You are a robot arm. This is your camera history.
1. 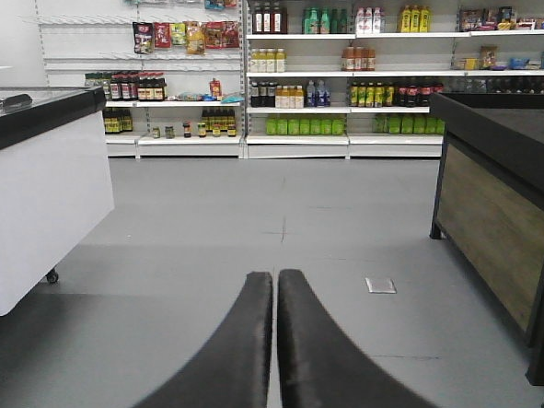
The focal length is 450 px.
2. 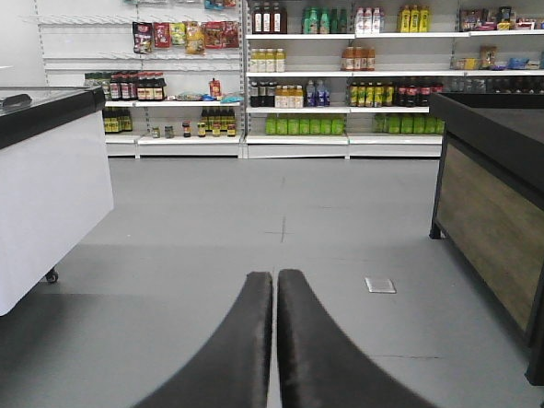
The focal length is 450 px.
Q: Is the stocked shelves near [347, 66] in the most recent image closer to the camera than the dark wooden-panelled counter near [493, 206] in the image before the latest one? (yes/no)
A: no
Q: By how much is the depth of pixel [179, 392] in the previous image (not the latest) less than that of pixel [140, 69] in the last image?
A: 3.98m
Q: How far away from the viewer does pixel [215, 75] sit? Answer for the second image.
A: about 4.05m
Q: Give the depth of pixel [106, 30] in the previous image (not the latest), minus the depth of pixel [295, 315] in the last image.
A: 3.88m
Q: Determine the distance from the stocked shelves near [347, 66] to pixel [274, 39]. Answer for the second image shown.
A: about 0.68m
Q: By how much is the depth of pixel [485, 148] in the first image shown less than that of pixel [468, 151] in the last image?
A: 0.30m
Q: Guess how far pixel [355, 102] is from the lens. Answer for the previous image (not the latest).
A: about 3.88m
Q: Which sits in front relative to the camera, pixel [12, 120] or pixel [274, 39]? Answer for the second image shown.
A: pixel [12, 120]
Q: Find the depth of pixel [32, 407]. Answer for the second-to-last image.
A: about 1.35m
